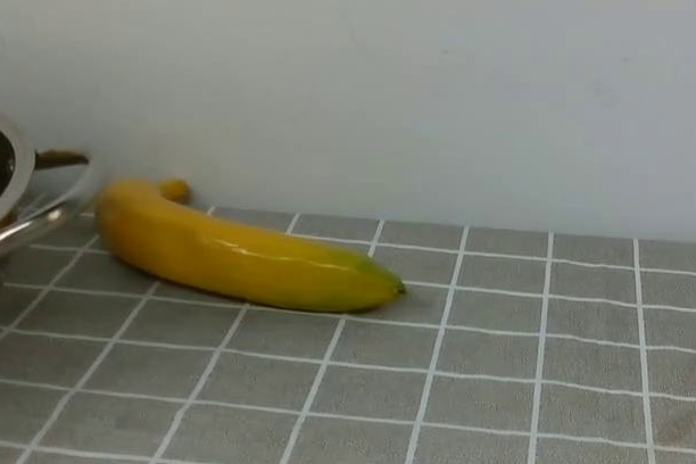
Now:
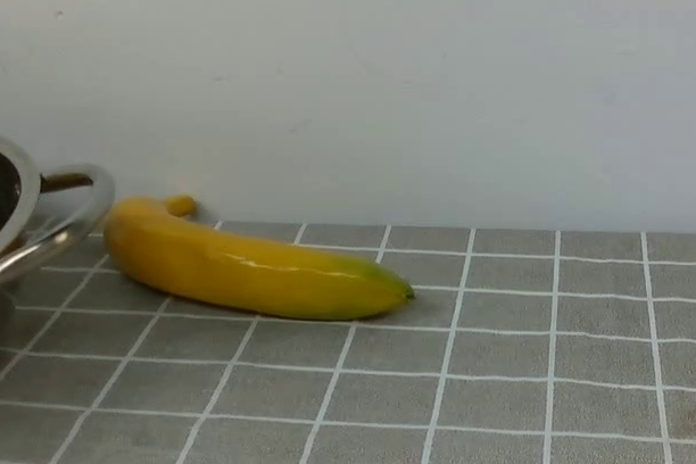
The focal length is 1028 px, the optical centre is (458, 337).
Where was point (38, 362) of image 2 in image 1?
[23, 339]
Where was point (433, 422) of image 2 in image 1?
[420, 418]
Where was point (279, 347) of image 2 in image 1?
[267, 336]
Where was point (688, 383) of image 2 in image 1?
[675, 391]
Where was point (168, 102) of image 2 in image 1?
[166, 85]
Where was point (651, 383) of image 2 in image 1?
[638, 390]
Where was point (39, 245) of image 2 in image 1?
[31, 221]
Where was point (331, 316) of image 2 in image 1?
[321, 308]
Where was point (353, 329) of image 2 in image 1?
[342, 321]
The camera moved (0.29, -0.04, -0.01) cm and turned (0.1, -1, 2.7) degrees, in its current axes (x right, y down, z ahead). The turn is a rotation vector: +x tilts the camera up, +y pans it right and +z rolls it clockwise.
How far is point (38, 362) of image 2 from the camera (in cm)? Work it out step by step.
Same point in image 1: (23, 339)
Lens distortion: small
Without the rotation = (23, 339) rotated by (-0.1, 1, -2.7) degrees = (45, 361)
Parallax in x = 45 − 38 = 7 px, too small to triangulate
Depth ≈ 43.6 cm
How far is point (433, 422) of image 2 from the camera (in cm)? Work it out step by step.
Same point in image 1: (420, 418)
Lens distortion: small
Without the rotation = (420, 418) rotated by (-0.1, 1, -2.7) degrees = (442, 421)
Parallax in x = 442 − 433 = 9 px, too small to triangulate
Depth ≈ 39.7 cm
